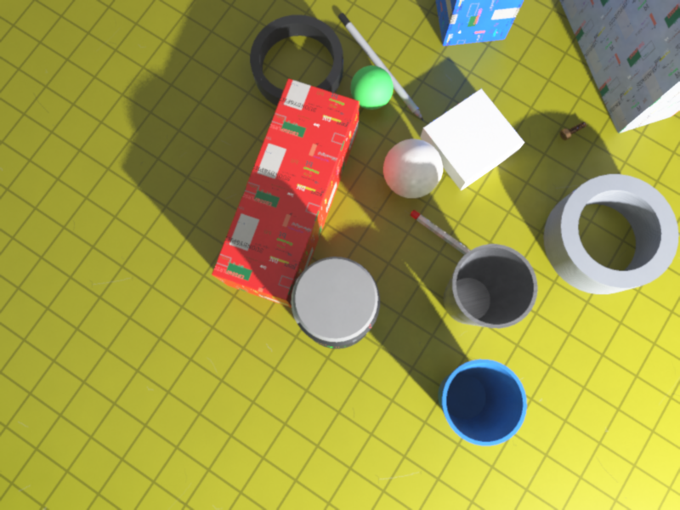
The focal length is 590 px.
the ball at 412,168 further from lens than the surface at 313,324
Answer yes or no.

yes

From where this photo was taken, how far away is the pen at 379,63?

Depth: 61.5 cm.

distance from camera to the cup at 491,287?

Maybe 56.3 cm.

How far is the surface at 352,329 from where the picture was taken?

45.2 cm.

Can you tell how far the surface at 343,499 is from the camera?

The depth is 54.5 cm.

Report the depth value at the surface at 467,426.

Roughly 52.3 cm from the viewpoint.

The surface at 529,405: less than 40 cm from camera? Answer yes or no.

no

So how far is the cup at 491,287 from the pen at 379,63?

It comes to 25.8 cm.

